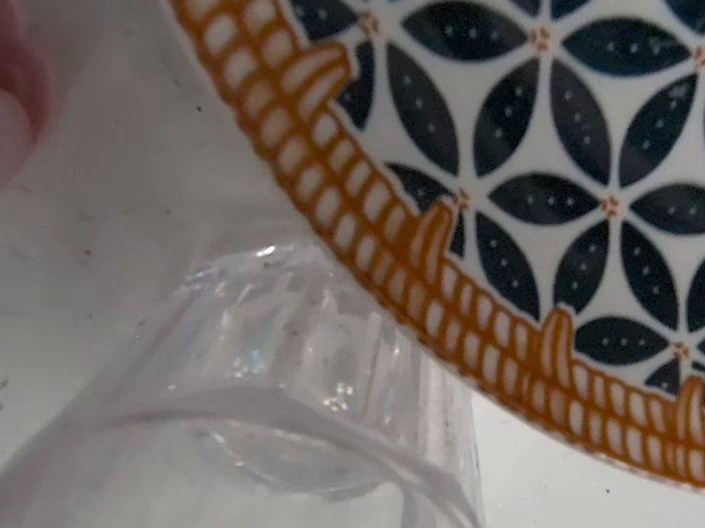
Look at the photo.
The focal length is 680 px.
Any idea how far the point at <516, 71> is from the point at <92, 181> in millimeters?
88 mm
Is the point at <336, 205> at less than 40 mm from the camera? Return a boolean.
false
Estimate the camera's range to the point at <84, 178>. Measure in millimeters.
149 mm
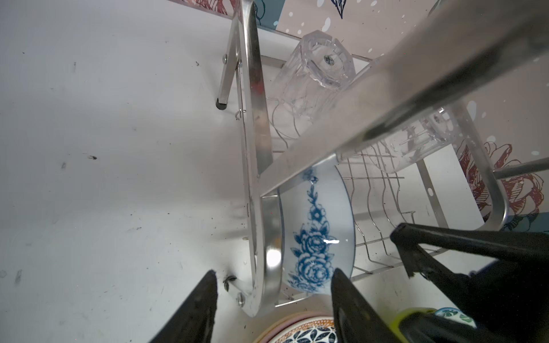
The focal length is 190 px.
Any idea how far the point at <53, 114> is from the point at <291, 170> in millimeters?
278 mm
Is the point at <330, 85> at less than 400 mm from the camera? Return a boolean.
true
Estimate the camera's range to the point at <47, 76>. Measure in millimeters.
216 mm
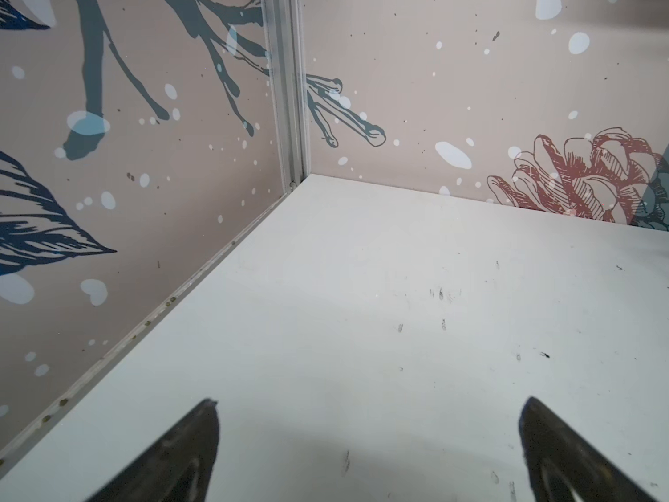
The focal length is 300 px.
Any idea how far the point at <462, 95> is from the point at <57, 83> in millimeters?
442 mm
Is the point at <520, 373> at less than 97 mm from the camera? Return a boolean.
false
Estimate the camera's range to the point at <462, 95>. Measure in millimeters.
419 mm
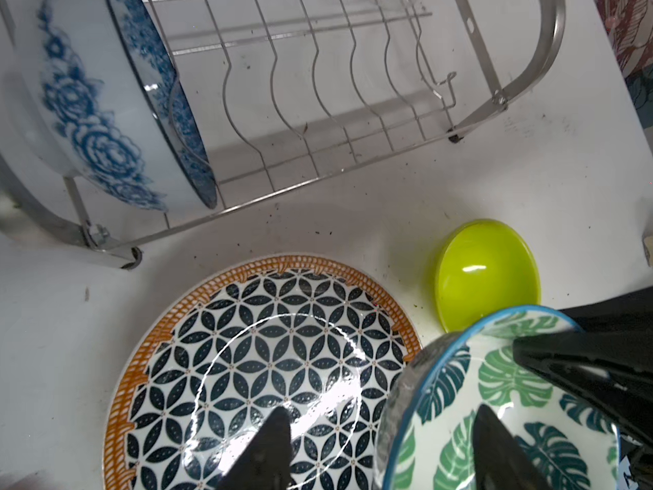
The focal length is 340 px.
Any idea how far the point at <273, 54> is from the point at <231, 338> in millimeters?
223 mm
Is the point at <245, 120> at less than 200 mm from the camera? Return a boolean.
false
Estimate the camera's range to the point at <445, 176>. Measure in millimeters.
341 mm
